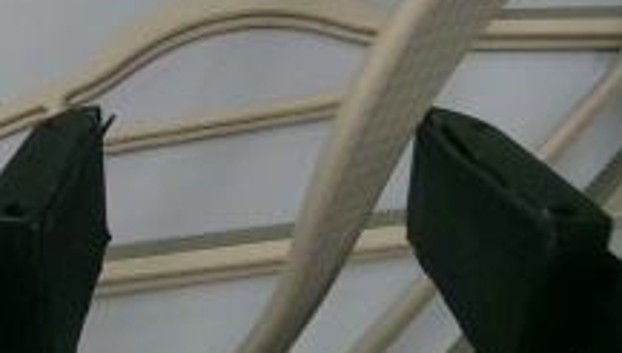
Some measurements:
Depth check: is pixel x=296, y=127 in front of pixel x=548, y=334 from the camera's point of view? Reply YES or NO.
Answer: NO
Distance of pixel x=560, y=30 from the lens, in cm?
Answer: 24.4
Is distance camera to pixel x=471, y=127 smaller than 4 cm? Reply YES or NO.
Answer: NO
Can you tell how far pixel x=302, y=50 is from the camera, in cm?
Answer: 25.4
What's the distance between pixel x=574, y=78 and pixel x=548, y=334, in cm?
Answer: 17.8
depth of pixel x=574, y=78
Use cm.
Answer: 23.8
